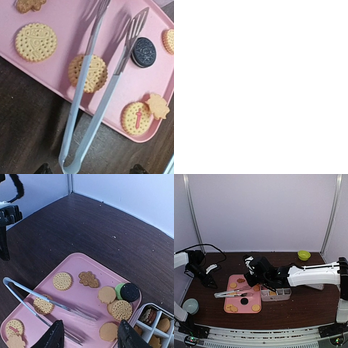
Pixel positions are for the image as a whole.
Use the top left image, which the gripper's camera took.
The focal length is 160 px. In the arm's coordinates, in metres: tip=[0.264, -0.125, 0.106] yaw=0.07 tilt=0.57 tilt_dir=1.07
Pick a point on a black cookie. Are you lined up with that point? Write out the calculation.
Black cookie: pixel (143, 52)
Where the gripper would land: (68, 143)
Offset right in the picture ≈ 0.109 m
Offset up in the picture ≈ 0.116 m
Picture right, in the arm's axes = (cos(yaw), sin(yaw)) = (cos(0.07), sin(0.07)) = (0.998, 0.070)
Picture up, in the arm's axes = (-sin(yaw), cos(yaw)) = (-0.070, 0.998)
Move = offset right × picture right + offset up × picture up = 0.109 × (0.998, 0.070) + 0.116 × (-0.070, 0.998) = (0.101, 0.123) m
Target = tip + move = (0.264, -0.125) + (0.101, 0.123) = (0.365, -0.002) m
Distance to move = √(0.101² + 0.123²) = 0.159 m
Lined up (within 0.02 m)? 0.159 ≥ 0.02, so no
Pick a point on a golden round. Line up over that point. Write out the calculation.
Golden round: pixel (35, 42)
Where the gripper would land: (68, 143)
Offset right in the picture ≈ -0.037 m
Offset up in the picture ≈ 0.111 m
Picture right, in the arm's axes = (cos(yaw), sin(yaw)) = (cos(0.07), sin(0.07)) = (0.998, 0.070)
Picture up, in the arm's axes = (-sin(yaw), cos(yaw)) = (-0.070, 0.998)
Move = offset right × picture right + offset up × picture up = -0.037 × (0.998, 0.070) + 0.111 × (-0.070, 0.998) = (-0.045, 0.108) m
Target = tip + move = (0.264, -0.125) + (-0.045, 0.108) = (0.219, -0.017) m
Distance to move = √((-0.045)² + 0.108²) = 0.117 m
Lined up before the move (within 0.02 m)? 0.117 ≥ 0.02, so no
